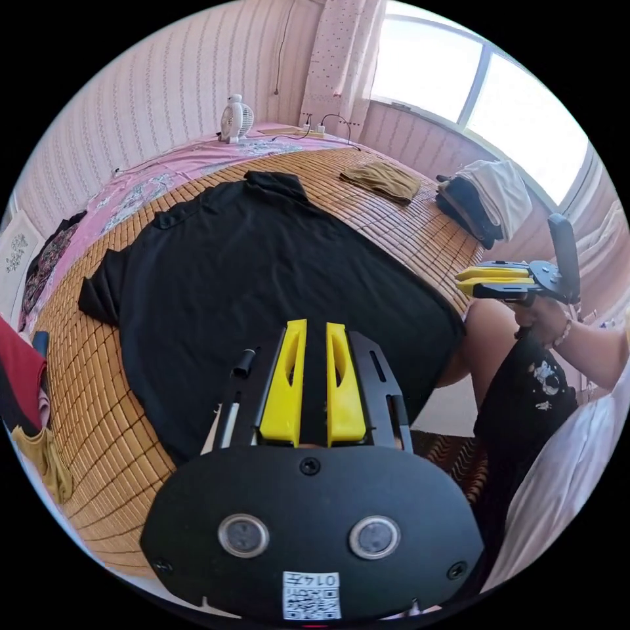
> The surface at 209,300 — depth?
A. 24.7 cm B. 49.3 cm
A.
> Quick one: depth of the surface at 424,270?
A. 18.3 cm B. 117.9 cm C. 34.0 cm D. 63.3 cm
C.
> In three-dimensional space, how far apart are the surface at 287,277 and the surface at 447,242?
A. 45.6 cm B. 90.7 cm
A.
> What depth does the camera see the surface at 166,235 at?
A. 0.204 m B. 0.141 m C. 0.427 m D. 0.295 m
D.
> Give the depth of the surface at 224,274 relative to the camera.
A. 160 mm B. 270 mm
B.
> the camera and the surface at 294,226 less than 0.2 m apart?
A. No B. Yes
A.
